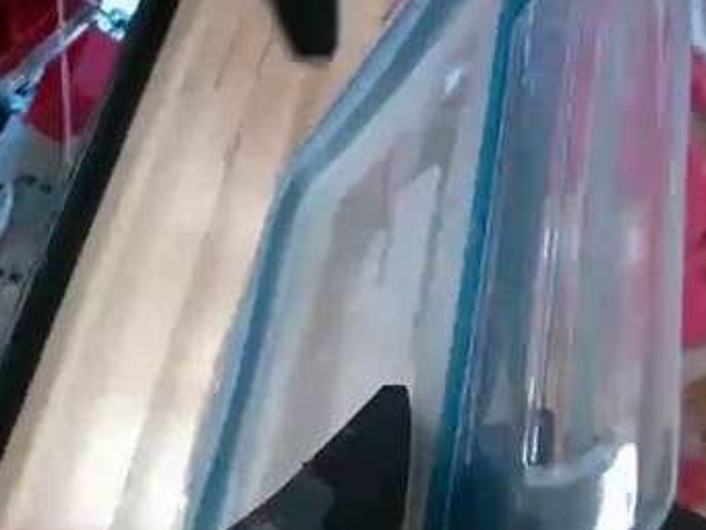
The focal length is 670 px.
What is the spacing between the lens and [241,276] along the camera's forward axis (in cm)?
29.9

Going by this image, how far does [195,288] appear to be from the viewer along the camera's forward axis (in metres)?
0.322

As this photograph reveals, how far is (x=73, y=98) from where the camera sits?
10.502 feet

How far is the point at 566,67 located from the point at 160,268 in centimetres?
29.6

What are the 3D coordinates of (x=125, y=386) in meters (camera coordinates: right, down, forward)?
(-0.110, 0.059, 0.328)

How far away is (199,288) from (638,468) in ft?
0.909

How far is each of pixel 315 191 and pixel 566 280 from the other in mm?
174

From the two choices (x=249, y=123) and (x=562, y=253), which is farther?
(x=249, y=123)

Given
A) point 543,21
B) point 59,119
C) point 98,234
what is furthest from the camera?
point 59,119

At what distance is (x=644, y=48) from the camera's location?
0.081m

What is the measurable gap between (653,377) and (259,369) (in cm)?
18.5

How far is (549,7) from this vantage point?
9.9 centimetres

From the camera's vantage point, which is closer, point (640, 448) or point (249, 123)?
point (640, 448)

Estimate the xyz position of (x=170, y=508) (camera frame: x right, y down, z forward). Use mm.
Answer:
(-72, 97, 263)

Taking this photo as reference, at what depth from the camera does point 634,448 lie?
0.061 m

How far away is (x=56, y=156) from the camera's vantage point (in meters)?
3.318

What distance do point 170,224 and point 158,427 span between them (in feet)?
0.396

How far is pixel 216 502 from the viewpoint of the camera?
0.758ft

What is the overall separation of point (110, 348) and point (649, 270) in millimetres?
330

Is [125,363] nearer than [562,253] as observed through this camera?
No

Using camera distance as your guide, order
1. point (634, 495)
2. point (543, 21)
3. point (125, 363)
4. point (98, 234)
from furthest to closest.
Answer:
point (98, 234)
point (125, 363)
point (543, 21)
point (634, 495)

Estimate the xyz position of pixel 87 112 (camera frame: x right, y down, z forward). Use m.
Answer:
(-1.238, -0.708, 3.243)

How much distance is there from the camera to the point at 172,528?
0.256 metres
